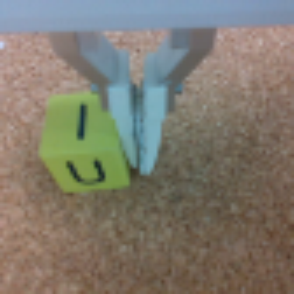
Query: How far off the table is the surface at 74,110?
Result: 2.7 cm
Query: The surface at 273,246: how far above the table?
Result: 0.0 cm
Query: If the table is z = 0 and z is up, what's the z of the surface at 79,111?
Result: 2.8 cm
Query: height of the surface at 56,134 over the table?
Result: 2.6 cm
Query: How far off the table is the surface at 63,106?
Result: 2.7 cm
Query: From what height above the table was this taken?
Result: 16.4 cm
